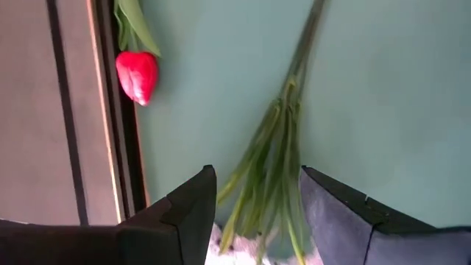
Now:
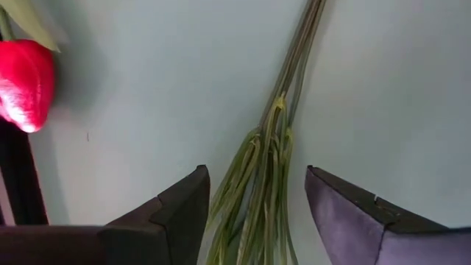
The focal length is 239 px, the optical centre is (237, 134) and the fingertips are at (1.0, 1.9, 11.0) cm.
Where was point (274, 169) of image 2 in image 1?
[289, 126]
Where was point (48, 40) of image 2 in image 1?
[156, 50]
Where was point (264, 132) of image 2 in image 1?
[282, 100]
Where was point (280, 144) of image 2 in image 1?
[293, 109]
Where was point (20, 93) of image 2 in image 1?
[143, 79]
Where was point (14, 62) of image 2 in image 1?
[143, 64]
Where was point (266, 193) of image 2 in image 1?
[283, 141]
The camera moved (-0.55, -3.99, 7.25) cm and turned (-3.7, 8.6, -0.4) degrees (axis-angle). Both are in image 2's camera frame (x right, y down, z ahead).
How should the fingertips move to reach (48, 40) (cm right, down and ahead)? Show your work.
Same point in image 1: (156, 50)
Lens distortion: small
Corrected for the turn = (156, 50) rotated by (3.7, -8.6, 0.4) degrees = (111, 25)
Parallax in x = 111 - 48 = 63 px
Pixels from centre = 111 - 237 = -126 px
Depth = (focal length · move right - pixels from centre · move ahead) / parallax = (239 · (-0.55) - (-126) · 7.25) / 63 = (-131.45 - (-913.5)) / 63 = 782.05 / 63 = 12.4 cm
Right of the camera ≈ -10.0 cm
Down from the camera ≈ -5.0 cm
From the fingertips = (right, down, depth) - fingertips = (-10.0, -5.0, 12.4) - (1.0, 1.9, 11.0) = (-11.0, -6.9, 1.4) cm
Would closing now pinch that exact spot? no
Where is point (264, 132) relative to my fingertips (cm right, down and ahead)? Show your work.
Same point in image 1: (282, 100)
Lens distortion: small
Corrected for the turn = (282, 100) rotated by (3.7, -8.6, 0.4) degrees = (246, 85)
Parallax in y = 85 - 132 = -47 px
Pixels from centre = 85 - 134 = -49 px
Depth = (focal length · move down - pixels from centre · move ahead) / parallax = (239 · (-3.99) - (-49) · 7.25) / (-47) = (-953.61 - (-355.25)) / (-47) = -598.36 / (-47) = 12.7 cm
Right of the camera = (x - centre x) · depth / focal length = (264 - 237) · 12.7 / 239 = 1.4 cm
Down from the camera = (y - centre y) · depth / focal length = (132 - 134) · 12.7 / 239 = -0.1 cm
From the fingertips = (right, down, depth) - fingertips = (1.4, -0.1, 12.7) - (1.0, 1.9, 11.0) = (0.4, -2.0, 1.7) cm
Would closing now pinch that exact spot? no
